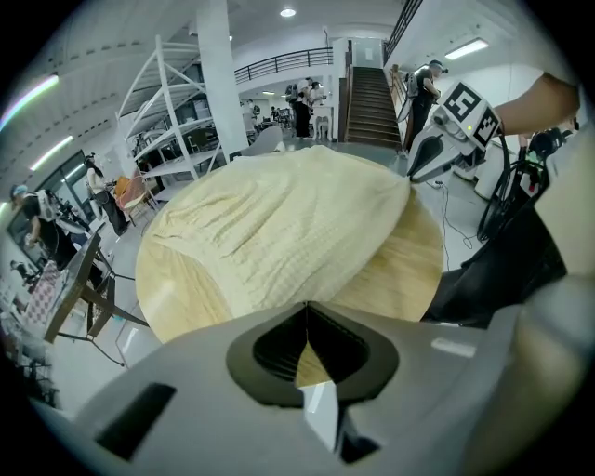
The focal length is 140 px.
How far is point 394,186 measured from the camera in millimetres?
226

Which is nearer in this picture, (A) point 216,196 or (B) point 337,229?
(B) point 337,229

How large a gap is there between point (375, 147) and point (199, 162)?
308.6 cm

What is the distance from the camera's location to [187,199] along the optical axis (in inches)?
9.55

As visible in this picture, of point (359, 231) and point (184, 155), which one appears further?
point (184, 155)

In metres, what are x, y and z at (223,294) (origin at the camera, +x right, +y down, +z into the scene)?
(-0.071, 0.055, 0.112)

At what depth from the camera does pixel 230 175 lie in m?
0.318

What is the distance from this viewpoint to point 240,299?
10.8cm

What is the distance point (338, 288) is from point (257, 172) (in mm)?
308

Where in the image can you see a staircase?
(372,101)

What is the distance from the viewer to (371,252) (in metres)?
0.137

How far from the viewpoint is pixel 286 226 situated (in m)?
0.172

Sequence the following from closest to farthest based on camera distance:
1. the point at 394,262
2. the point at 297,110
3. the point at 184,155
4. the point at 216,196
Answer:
the point at 394,262, the point at 216,196, the point at 184,155, the point at 297,110

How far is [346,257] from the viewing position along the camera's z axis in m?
0.133

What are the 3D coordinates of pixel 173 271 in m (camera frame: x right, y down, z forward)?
(-0.153, 0.045, 0.129)

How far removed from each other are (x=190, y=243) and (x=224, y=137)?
174.5cm

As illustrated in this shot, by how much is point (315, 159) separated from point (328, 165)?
5.0 centimetres

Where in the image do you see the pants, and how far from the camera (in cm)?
[278,215], 19.0 cm

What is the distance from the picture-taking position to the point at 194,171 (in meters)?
1.195

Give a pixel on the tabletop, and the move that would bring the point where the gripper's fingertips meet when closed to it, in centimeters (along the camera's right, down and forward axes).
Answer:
(399, 271), offset (9.1, -1.6, 1.4)
